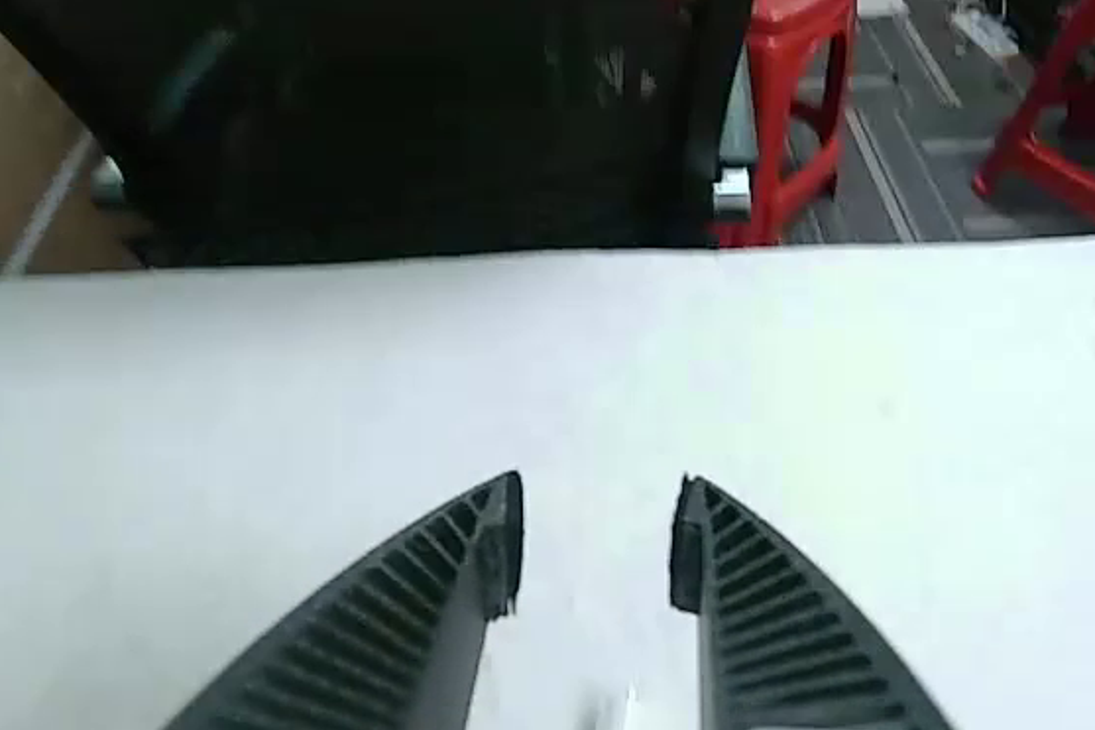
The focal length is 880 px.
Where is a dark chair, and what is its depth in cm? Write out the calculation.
Location: (425, 65)
Opposite edges: (44, 77), (732, 77)
Apparent span = 732 − 44 = 688 px
Real span ≈ 44.2 cm
Depth = focal length × real span ÷ apparent span = 880 × 44.2 ÷ 688 = 56.5 cm
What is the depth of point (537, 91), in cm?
57.1
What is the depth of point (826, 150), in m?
1.62
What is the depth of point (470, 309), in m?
0.45
